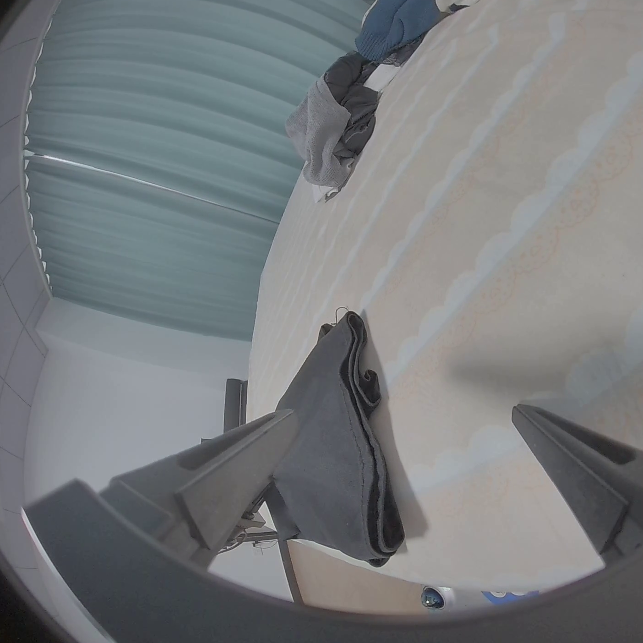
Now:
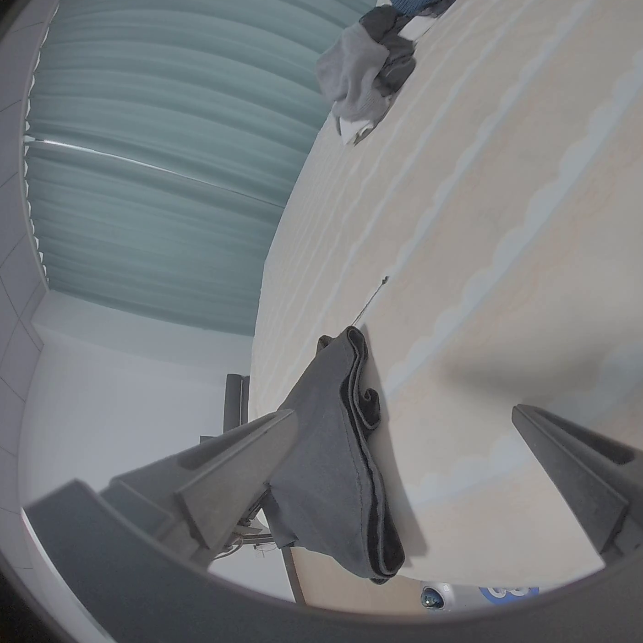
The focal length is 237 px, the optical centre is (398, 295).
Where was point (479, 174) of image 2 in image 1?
[381, 301]
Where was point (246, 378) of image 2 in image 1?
[245, 382]
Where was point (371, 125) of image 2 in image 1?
[335, 189]
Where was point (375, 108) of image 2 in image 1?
[336, 178]
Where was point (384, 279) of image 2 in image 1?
hidden
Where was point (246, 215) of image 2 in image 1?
[244, 228]
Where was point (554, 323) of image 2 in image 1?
[396, 436]
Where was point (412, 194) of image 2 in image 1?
[348, 292]
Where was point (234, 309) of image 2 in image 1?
[234, 316]
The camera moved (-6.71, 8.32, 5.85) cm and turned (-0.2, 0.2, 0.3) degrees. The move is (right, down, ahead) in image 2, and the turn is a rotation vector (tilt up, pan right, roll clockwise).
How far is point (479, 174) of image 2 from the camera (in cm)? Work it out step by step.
In image 1: (381, 301)
Lens distortion: too large to triangulate
Estimated depth ≈ 13.9 cm
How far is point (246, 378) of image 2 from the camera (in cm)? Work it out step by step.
In image 1: (245, 382)
Lens distortion: too large to triangulate
Estimated depth ≈ 209.2 cm
